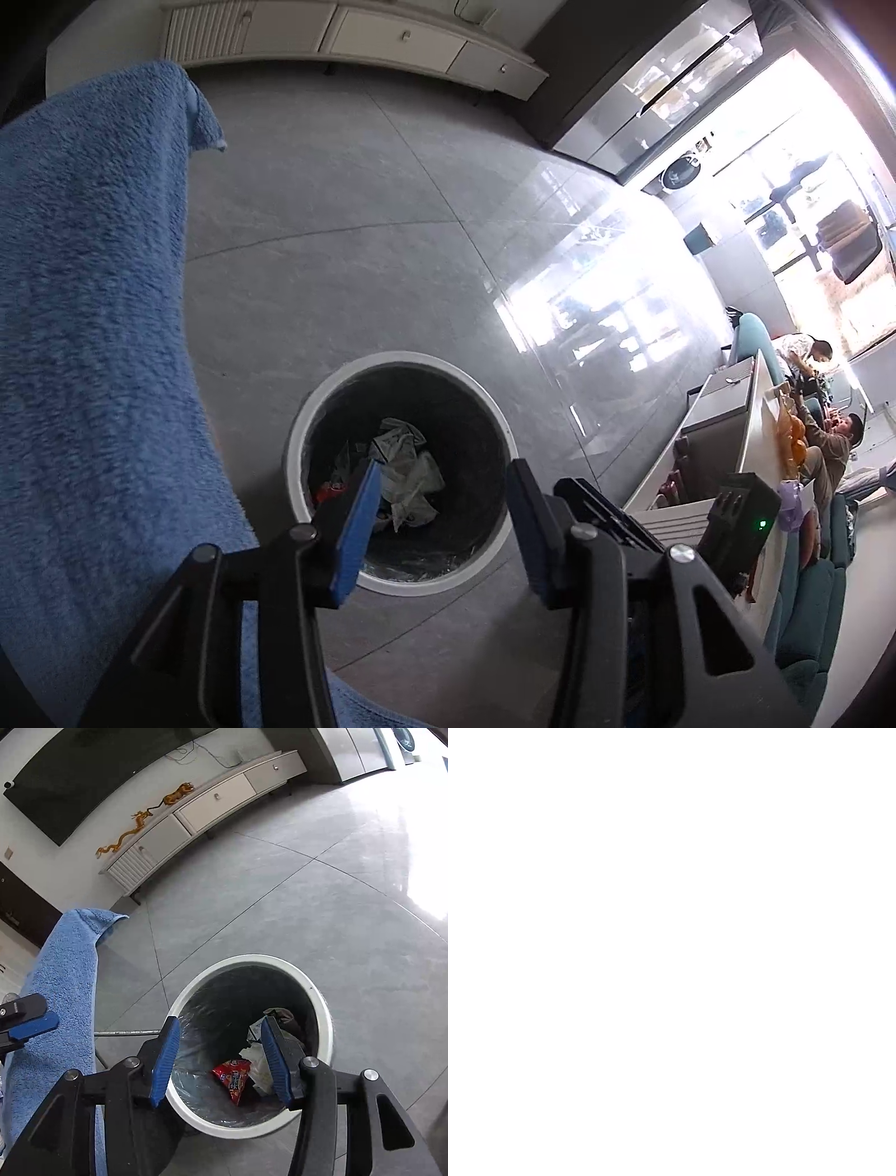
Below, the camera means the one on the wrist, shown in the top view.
<question>What depth would a depth sensor at the camera report for the round white trash bin at column 482, row 391 in millimetres?</question>
<answer>375</answer>
<question>Now determine: the surface at column 594, row 338 or the surface at column 542, row 200, which is farther from the camera?</question>
<answer>surface at column 542, row 200</answer>
<question>How far back from the lens is the surface at column 382, row 100 in millimetres?</question>
<answer>994</answer>
<question>Please compare the surface at column 700, row 474 and the surface at column 402, row 668 and say which is nearer to the camera.</question>
<answer>surface at column 402, row 668</answer>
<question>Depth of the surface at column 432, row 422 from the viewer in millimetres?</question>
<answer>425</answer>
<question>Give the depth of the surface at column 396, row 212 relative to the camera. (in millimetres)</question>
<answer>791</answer>
<question>Give the 3D distance separating the surface at column 542, row 200 and the surface at column 594, row 338. (in millimetres)</question>
<answer>623</answer>
